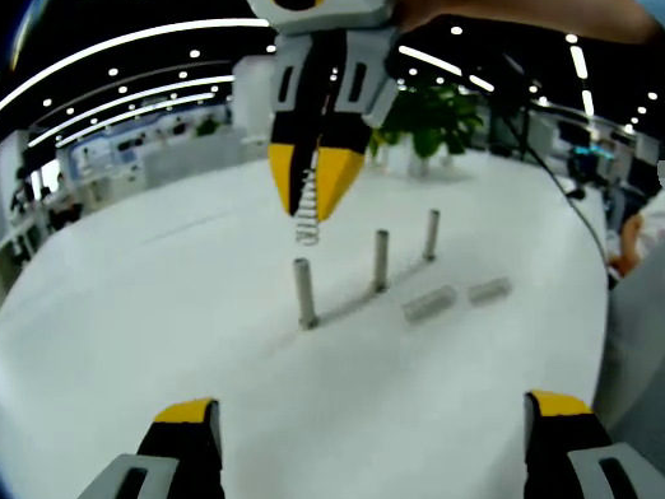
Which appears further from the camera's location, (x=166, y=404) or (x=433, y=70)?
(x=433, y=70)

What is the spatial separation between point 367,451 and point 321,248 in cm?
24.6

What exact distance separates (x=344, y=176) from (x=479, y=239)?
0.28 m

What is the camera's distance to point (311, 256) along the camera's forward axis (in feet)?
1.04

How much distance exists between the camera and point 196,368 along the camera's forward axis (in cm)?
17.3

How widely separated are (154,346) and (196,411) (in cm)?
15.4

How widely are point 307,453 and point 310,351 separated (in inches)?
3.12

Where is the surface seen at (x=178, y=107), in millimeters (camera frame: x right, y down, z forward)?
(-3242, -2967, 4389)

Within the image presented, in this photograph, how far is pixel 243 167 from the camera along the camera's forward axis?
0.97 metres

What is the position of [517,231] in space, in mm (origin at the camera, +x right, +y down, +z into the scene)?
(309, -38, 379)

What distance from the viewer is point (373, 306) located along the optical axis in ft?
0.76

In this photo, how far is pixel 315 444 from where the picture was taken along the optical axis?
0.12 metres

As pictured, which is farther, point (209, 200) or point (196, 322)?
point (209, 200)

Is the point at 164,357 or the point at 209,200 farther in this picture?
the point at 209,200

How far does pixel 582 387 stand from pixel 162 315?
1.243 feet

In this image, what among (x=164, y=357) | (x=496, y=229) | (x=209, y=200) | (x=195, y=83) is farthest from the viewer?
(x=195, y=83)

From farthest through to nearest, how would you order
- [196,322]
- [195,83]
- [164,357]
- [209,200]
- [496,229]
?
[195,83], [209,200], [496,229], [196,322], [164,357]

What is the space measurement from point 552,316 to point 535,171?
1395 mm

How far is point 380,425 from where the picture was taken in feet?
0.43

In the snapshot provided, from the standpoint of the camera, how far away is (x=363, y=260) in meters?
0.30

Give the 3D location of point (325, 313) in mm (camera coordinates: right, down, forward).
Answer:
(-6, 54, 226)

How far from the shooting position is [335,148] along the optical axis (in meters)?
0.15

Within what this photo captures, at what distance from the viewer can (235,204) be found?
52.8 centimetres
